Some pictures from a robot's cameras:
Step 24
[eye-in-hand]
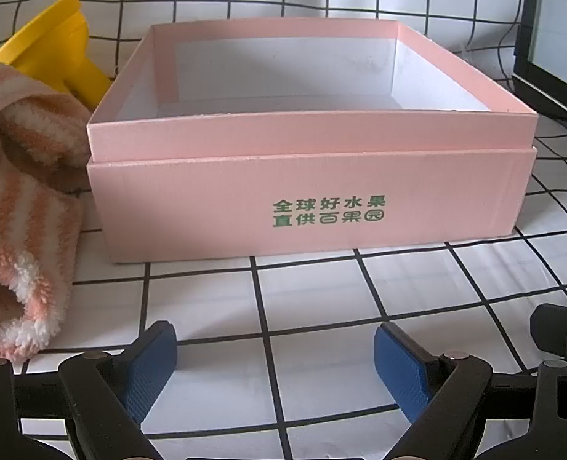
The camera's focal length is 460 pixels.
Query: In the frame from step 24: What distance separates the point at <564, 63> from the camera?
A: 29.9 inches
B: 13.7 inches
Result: B: 13.7 inches
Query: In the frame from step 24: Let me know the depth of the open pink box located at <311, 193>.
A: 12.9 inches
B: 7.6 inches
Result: B: 7.6 inches
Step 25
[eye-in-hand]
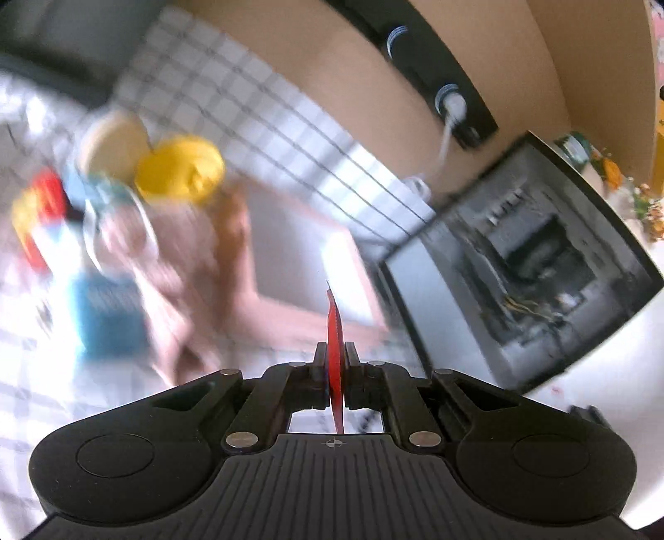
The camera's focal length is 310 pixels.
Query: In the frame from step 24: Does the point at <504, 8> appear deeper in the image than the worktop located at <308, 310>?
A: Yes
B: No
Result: A: Yes
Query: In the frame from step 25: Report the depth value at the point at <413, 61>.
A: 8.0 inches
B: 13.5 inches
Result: B: 13.5 inches
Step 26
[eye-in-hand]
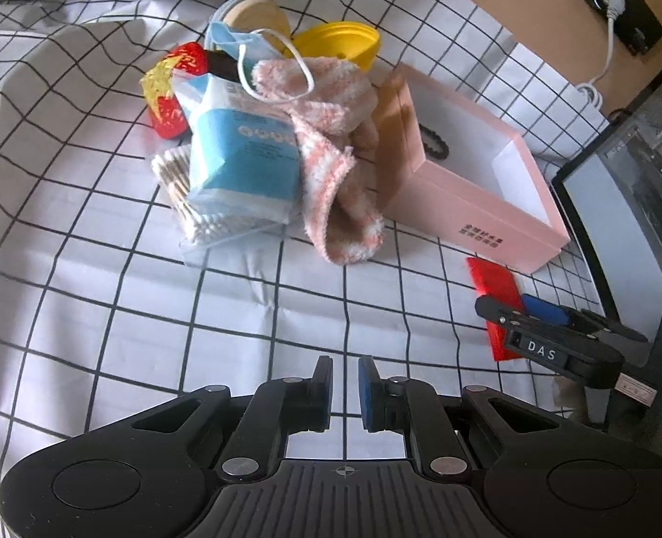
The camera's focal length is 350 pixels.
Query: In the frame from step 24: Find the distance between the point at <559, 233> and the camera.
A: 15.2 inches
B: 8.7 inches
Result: B: 8.7 inches
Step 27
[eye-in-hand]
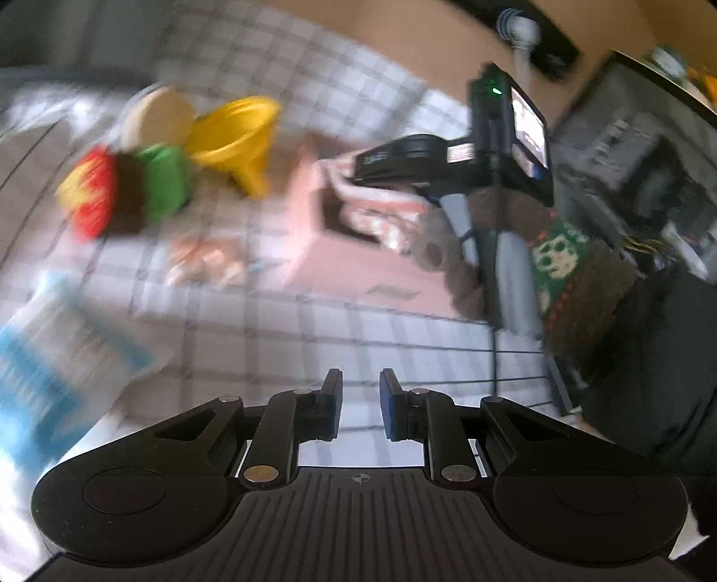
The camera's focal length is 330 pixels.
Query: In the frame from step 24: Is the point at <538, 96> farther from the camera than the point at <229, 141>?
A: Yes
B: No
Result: A: Yes
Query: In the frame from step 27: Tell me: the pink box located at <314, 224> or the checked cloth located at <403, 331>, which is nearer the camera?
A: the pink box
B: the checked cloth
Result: A: the pink box
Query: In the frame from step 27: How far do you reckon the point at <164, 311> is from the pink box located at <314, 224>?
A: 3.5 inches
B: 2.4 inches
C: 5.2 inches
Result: C: 5.2 inches
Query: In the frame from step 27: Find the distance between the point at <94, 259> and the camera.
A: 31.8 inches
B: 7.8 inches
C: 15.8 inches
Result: B: 7.8 inches
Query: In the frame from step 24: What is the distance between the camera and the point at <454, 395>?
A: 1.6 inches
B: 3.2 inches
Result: B: 3.2 inches
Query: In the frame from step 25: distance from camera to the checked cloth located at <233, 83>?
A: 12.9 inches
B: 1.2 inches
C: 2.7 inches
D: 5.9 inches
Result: A: 12.9 inches
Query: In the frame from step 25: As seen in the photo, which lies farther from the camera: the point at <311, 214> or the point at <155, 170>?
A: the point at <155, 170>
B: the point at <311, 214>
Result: B: the point at <311, 214>
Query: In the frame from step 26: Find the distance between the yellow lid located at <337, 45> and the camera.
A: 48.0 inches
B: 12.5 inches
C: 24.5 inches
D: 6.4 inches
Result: B: 12.5 inches
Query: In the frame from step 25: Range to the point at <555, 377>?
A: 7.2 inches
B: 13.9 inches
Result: B: 13.9 inches
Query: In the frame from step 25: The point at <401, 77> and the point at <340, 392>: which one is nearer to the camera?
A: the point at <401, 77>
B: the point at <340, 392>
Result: B: the point at <340, 392>
